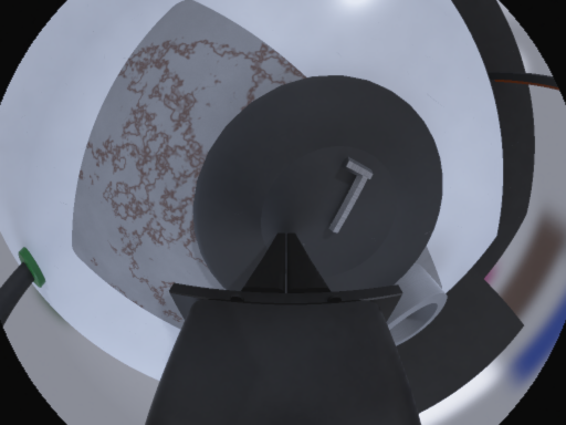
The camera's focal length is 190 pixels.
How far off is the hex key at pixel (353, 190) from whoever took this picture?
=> 4.3 inches.
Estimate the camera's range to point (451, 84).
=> 3.4 inches.
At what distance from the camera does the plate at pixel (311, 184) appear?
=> 4.4 inches.
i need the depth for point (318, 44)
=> 3.1 inches.
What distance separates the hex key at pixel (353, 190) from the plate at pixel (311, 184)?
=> 1.0 inches.
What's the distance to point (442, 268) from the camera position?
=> 7.2 inches.
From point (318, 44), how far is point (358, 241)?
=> 5.4 inches.
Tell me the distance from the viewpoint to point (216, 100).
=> 3.5 inches.
